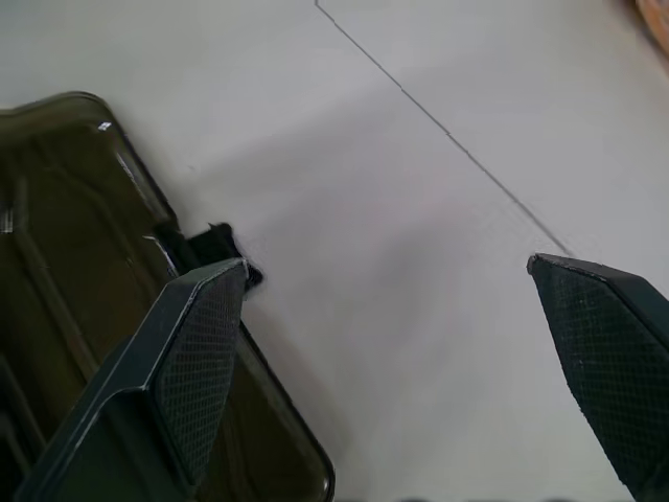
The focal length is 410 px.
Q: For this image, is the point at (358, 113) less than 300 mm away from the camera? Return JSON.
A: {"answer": true}
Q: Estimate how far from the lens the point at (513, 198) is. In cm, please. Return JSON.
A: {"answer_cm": 24.7}
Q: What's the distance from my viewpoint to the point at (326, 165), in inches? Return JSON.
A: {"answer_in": 8.7}
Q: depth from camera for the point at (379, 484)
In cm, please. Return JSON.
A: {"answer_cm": 15.6}
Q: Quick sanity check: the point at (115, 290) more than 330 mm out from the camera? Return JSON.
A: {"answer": false}
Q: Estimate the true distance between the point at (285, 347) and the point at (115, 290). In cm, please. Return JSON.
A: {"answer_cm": 7.5}
